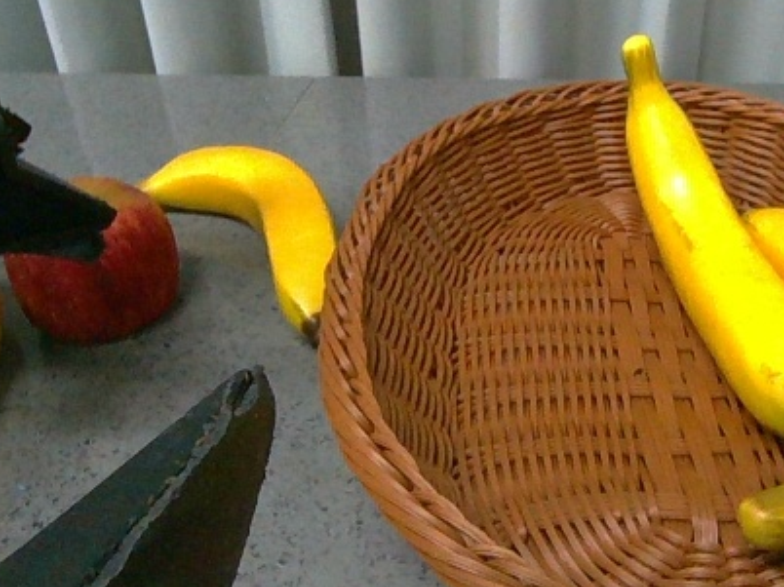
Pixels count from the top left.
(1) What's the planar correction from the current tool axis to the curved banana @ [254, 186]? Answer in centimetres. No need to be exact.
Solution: It's 14 centimetres left and 12 centimetres down.
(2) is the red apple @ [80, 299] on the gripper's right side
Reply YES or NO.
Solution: NO
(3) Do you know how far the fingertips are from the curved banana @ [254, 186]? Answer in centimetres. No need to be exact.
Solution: Distance is 34 centimetres.
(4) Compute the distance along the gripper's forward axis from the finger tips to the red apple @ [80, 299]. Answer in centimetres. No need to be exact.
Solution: That'd be 19 centimetres.
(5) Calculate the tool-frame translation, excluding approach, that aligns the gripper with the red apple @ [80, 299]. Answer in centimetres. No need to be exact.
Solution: Shift 19 centimetres left and 13 centimetres down.
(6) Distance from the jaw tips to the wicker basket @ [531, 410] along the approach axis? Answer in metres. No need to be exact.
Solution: 0.14 metres in the pointing direction.
